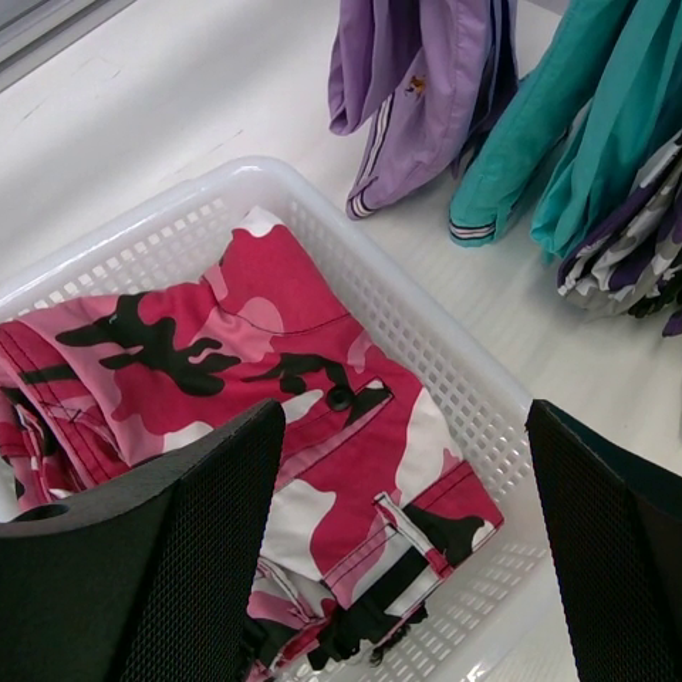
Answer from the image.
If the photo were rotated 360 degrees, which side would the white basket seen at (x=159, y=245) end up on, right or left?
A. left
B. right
A
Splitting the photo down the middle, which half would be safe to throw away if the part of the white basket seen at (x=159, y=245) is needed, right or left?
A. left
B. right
B
